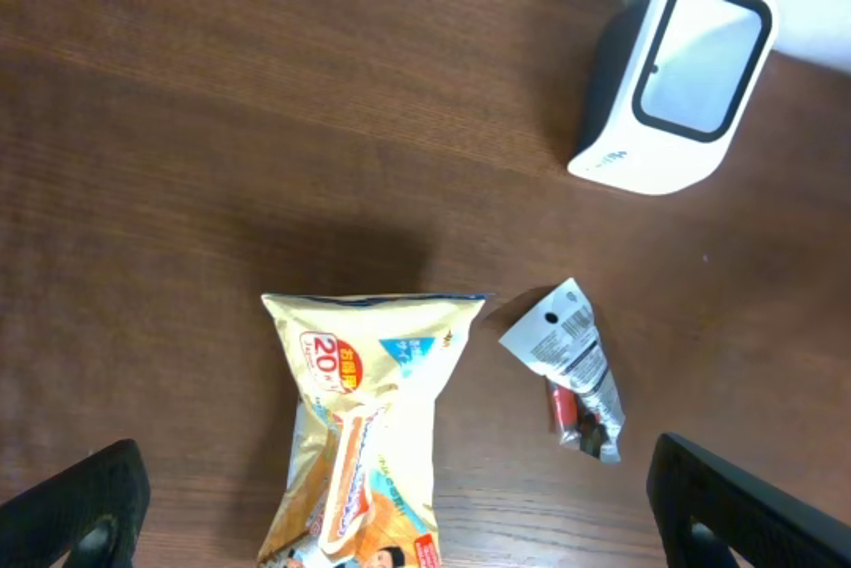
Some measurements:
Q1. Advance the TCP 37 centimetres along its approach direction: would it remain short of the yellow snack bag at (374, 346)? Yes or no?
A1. no

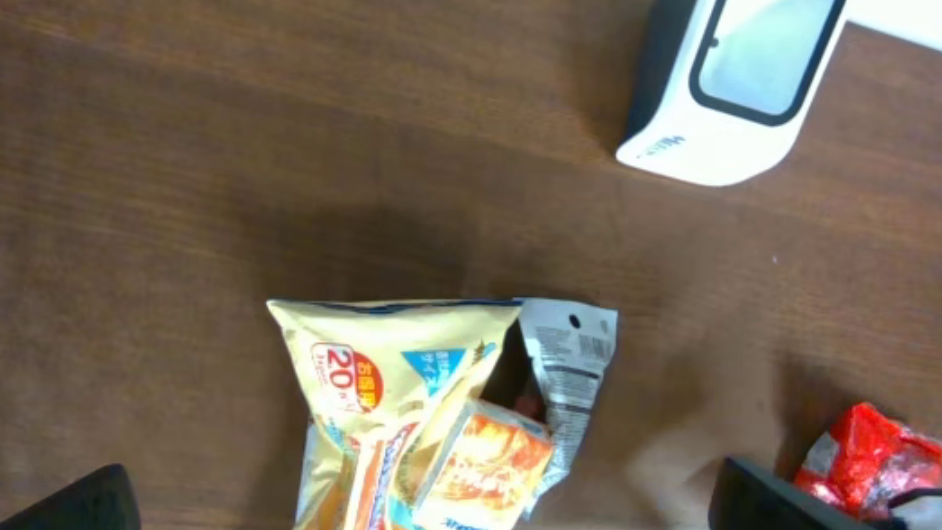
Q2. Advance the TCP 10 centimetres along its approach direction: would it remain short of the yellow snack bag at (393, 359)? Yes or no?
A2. yes

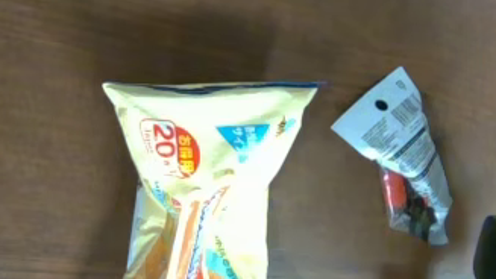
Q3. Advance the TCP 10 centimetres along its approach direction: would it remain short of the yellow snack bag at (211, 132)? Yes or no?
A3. yes

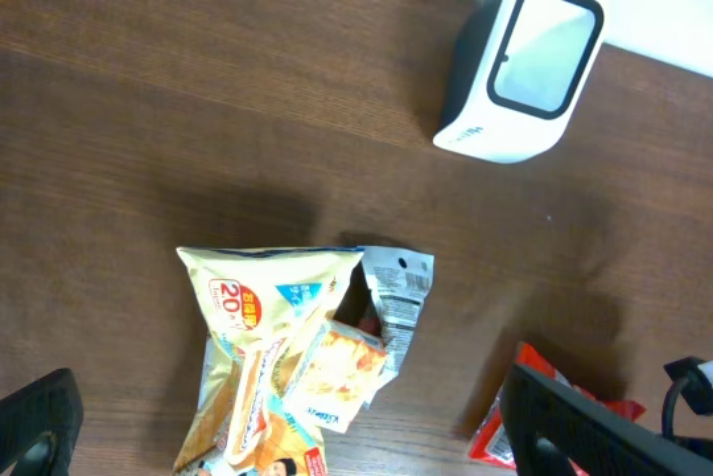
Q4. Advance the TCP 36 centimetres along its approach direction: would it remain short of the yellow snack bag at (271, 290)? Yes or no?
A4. no

